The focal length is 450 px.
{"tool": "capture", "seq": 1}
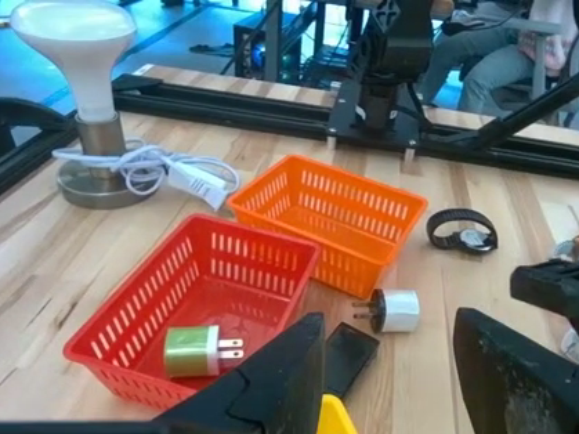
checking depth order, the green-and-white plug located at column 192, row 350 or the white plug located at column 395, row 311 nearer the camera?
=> The green-and-white plug
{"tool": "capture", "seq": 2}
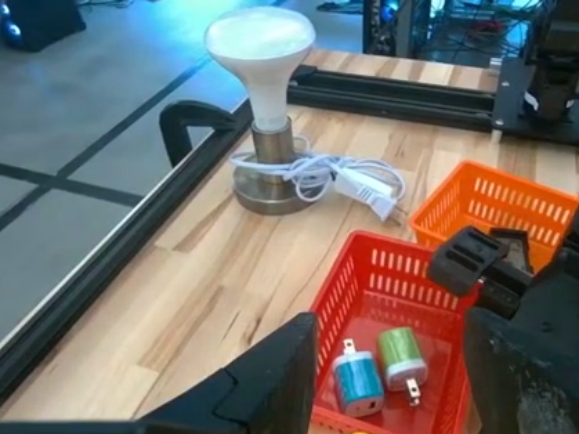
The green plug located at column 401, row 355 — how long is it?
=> 5.4 cm
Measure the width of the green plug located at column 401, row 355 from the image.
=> 2.9 cm
